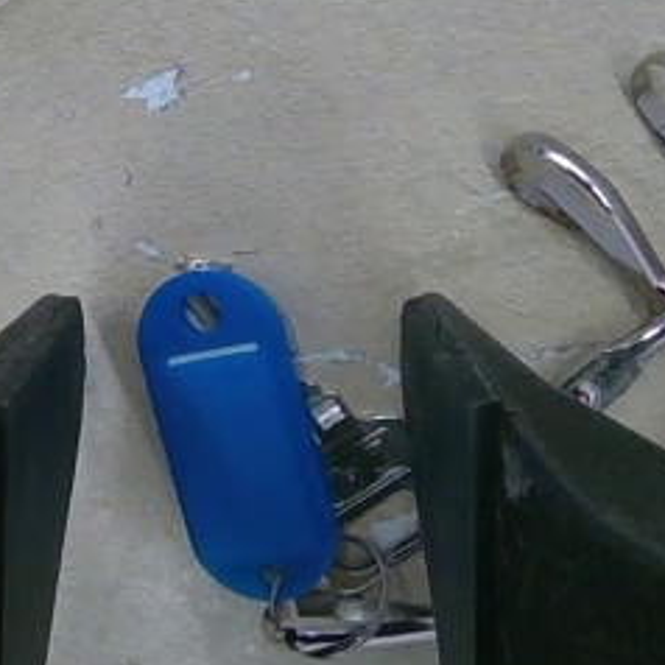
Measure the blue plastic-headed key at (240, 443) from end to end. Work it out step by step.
Real size: about 4.6 cm
Endpoints: (194, 272), (282, 596)
Apparent size = sqrt((282 - 194)^2 + (596 - 272)^2) = 336 px
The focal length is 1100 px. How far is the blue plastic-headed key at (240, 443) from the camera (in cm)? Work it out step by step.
Depth = focal length * real size / apparent size = 1100 * 4.6 / 336 = 15.1 cm
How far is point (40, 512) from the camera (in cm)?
11.6
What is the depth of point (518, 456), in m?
0.090
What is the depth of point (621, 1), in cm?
14.4
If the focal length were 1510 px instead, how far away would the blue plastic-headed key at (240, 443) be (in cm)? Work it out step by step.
Depth = focal length * real size / apparent size = 1510 * 4.6 / 336 = 20.7 cm
